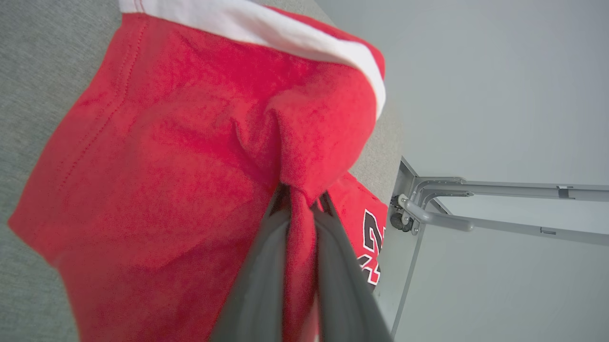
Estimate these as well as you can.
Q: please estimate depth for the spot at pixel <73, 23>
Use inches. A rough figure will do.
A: It's 5 inches away.
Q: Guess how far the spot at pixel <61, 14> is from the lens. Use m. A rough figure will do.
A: Roughly 0.13 metres.
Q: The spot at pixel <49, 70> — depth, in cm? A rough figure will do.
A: Close to 12 centimetres.
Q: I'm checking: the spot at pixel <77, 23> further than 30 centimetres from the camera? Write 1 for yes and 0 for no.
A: 0
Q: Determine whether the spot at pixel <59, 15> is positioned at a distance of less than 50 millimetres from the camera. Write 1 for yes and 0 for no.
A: 0
